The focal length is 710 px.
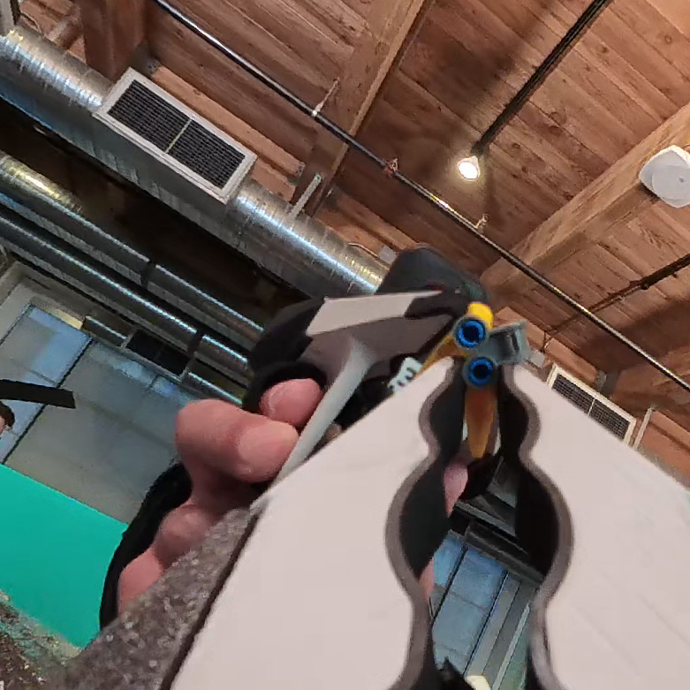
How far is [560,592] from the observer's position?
0.075m

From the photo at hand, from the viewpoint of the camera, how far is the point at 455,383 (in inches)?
4.83

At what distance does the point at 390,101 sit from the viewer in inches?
153.28

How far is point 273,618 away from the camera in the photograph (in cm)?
7.8
